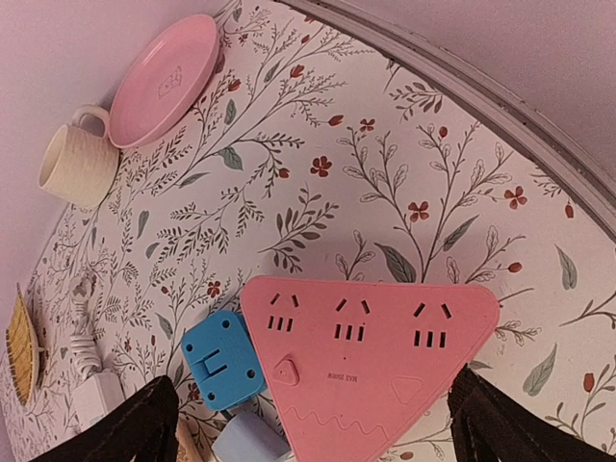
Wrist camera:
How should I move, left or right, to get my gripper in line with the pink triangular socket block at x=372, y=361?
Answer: right
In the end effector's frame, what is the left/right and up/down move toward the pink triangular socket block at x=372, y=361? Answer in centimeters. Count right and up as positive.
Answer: 3.0, -3.7
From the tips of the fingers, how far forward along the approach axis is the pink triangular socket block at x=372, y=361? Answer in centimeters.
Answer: 4.7
